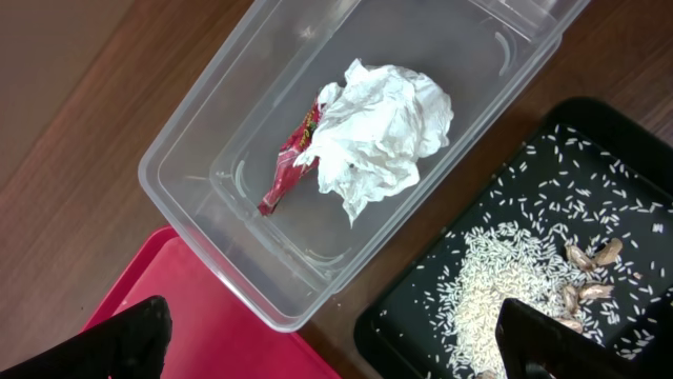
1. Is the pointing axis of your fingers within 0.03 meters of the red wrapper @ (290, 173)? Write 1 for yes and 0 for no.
0
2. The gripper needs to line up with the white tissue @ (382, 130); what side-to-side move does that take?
4.0 centimeters to the right.
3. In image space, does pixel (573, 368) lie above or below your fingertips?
Below.
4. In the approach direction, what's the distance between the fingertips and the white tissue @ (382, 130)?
21.6 centimeters.
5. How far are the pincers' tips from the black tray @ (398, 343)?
25.0 centimeters.
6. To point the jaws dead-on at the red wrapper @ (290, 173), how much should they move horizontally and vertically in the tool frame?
4.2 centimeters to the left, then 5.2 centimeters down.
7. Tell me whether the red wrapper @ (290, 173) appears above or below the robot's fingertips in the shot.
Above.
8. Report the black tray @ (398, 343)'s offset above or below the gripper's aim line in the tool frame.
18.9 centimeters down.
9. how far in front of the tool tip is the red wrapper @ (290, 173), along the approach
23.3 centimeters.
